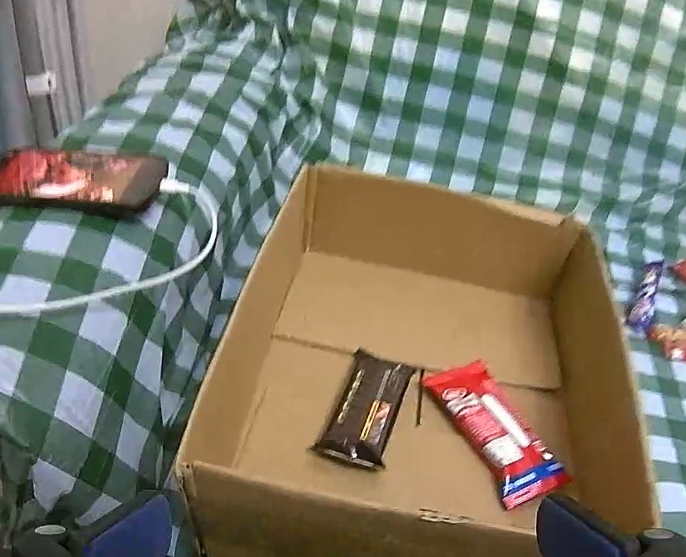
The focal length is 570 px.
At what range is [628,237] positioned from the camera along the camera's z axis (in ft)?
2.303

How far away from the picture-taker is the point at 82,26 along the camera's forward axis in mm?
930

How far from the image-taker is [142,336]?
369 mm

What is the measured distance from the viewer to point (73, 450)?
0.285 m

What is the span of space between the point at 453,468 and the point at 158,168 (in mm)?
321

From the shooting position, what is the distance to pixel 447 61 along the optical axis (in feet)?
2.353

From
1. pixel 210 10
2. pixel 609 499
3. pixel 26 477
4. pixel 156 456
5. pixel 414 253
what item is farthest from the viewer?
pixel 210 10

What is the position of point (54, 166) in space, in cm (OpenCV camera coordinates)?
(-22.9, -9.6, 40.5)

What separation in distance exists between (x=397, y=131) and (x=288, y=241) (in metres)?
0.340

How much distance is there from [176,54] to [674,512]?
2.387 ft

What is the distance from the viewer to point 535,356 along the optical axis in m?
0.489

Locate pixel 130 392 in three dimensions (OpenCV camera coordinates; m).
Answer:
(-0.141, 0.072, 0.349)

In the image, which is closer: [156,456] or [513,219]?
[156,456]

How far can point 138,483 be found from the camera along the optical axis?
34.6 centimetres

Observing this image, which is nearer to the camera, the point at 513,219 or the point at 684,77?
the point at 513,219

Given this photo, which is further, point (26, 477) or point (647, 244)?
point (647, 244)

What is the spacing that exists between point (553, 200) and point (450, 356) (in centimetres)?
35.2

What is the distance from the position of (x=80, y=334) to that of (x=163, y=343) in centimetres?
7.9

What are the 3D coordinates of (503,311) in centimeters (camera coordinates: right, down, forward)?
(15.7, 3.0, 53.4)

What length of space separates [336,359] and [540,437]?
7.07 inches

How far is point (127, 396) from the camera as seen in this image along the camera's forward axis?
0.346m

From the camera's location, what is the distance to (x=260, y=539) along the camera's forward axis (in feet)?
0.964

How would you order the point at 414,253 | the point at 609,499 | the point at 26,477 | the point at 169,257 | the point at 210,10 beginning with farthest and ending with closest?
the point at 210,10 > the point at 414,253 > the point at 169,257 > the point at 609,499 > the point at 26,477
